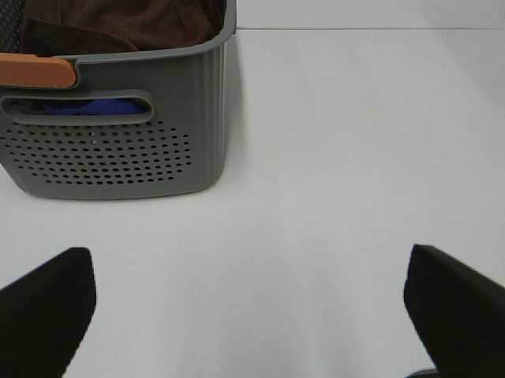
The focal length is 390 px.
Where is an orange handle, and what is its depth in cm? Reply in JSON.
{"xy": [35, 71], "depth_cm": 28.8}
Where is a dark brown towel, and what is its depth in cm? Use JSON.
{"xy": [127, 24], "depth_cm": 51.4}
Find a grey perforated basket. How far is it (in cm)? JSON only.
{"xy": [119, 150], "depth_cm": 37.1}
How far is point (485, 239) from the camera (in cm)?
42.6
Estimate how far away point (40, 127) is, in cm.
34.0
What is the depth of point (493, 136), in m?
0.537
